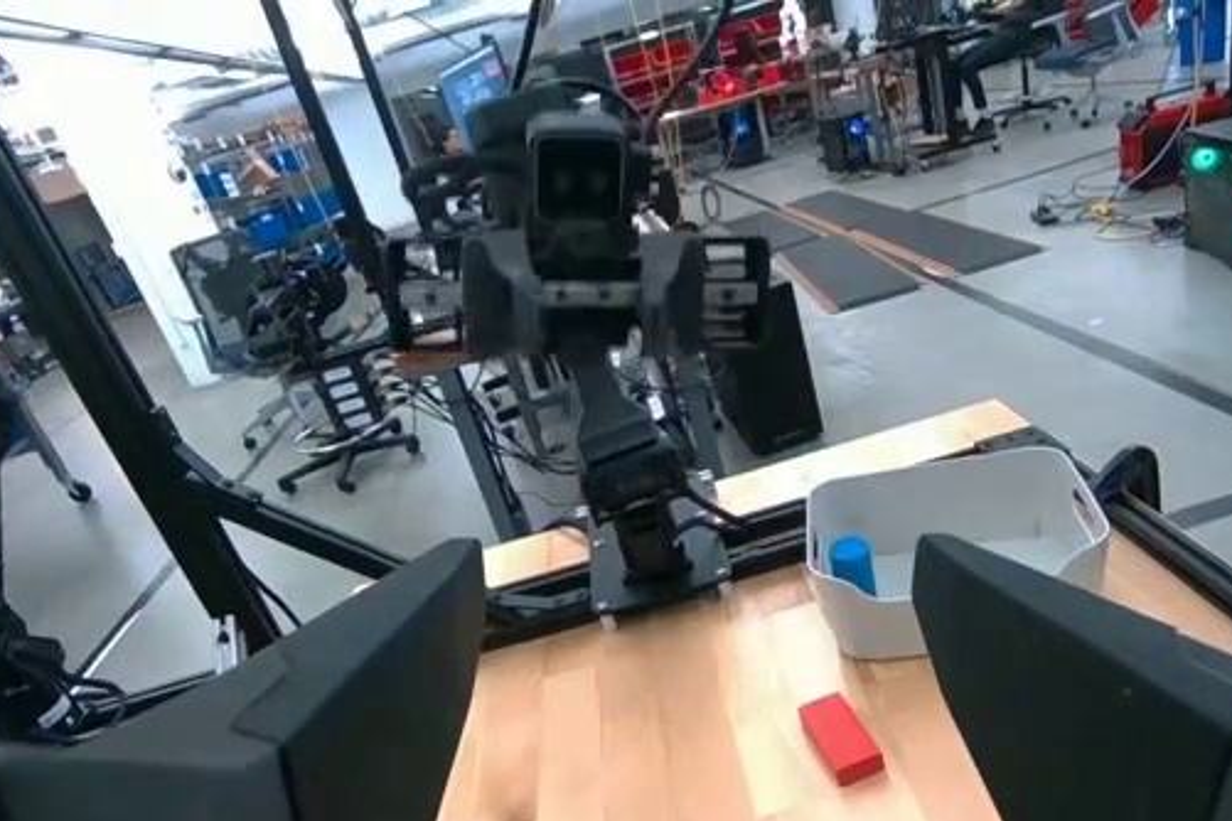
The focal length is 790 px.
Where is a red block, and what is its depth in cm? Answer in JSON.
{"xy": [849, 750], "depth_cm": 48.2}
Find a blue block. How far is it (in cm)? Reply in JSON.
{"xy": [849, 551], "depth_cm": 57.5}
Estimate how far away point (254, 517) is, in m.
0.642
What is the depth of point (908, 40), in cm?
498.6
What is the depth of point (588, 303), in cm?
38.3
